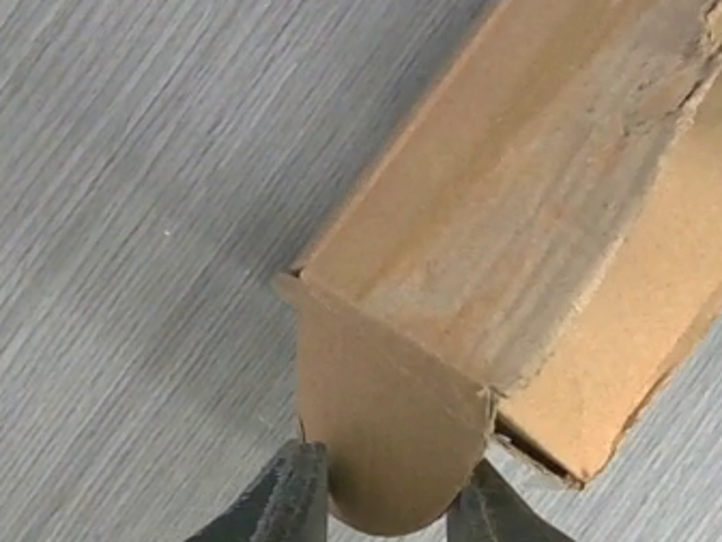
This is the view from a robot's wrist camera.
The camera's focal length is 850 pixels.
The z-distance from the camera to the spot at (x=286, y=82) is 26 cm.
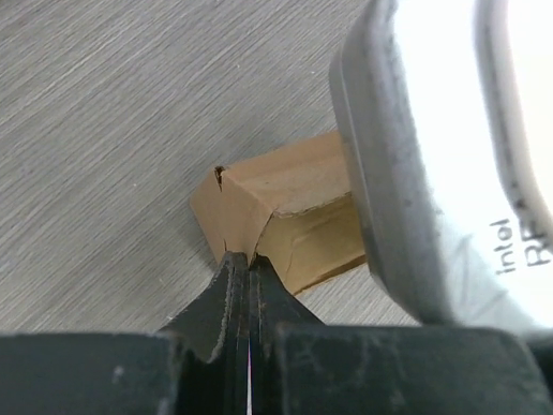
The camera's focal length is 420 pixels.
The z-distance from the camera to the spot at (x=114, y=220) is 25 cm.
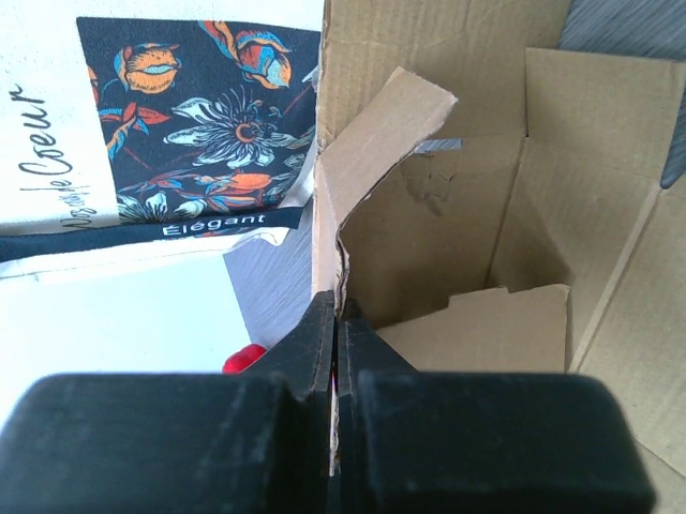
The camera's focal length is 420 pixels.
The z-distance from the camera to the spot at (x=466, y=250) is 21 cm.
